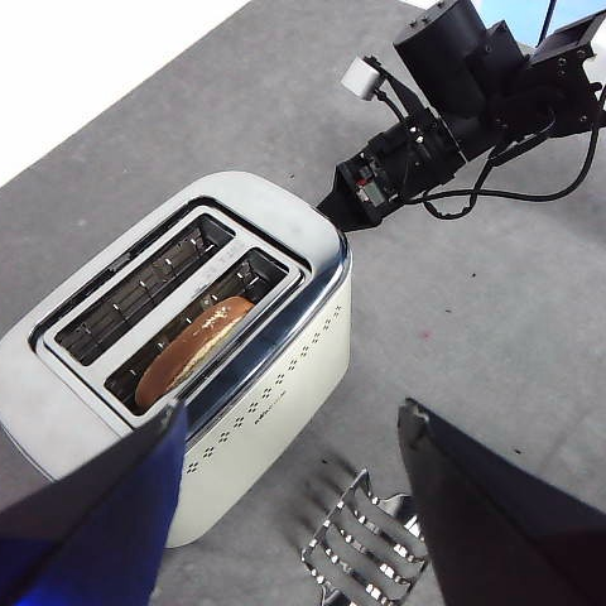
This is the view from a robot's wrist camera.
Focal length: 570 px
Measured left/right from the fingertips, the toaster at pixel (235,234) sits forty-three millimetres to the left.
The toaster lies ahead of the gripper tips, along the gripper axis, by two hundred ninety-seven millimetres.
